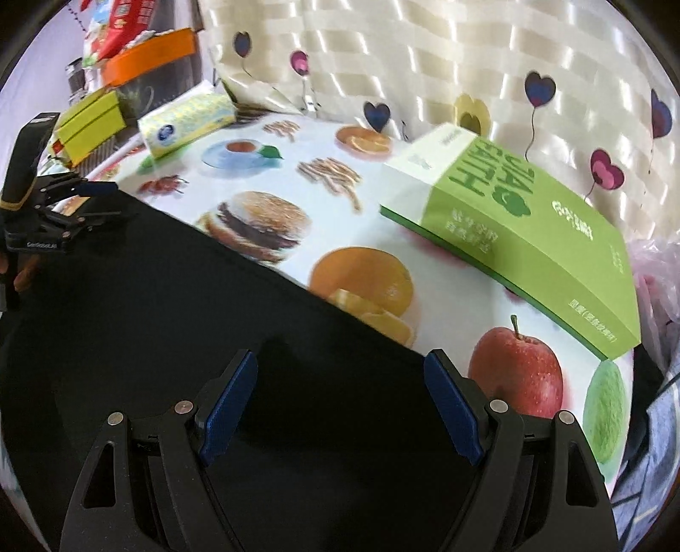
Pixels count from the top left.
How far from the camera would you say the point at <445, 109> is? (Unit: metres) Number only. 0.24
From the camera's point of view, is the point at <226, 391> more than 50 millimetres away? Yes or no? yes
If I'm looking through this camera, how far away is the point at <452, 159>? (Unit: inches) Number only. 7
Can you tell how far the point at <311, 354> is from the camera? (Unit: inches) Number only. 5
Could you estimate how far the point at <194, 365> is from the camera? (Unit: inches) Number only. 5
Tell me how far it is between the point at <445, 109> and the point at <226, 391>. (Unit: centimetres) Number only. 34
